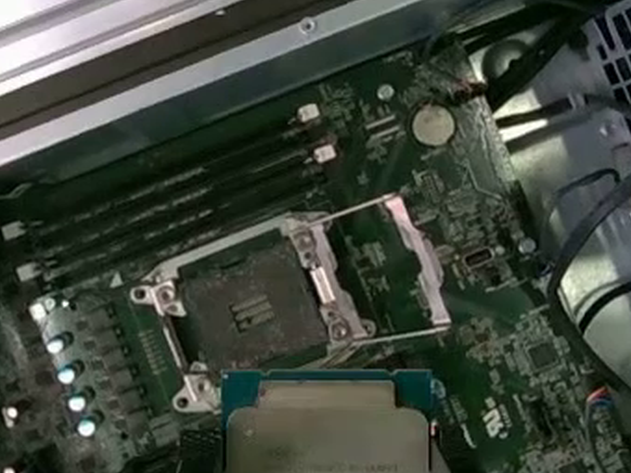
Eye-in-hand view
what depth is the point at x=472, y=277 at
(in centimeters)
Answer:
36.2 centimeters
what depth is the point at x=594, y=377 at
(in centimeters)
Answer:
36.5 centimeters
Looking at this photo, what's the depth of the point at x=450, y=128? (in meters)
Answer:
0.352 meters
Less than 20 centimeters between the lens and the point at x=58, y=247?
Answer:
No
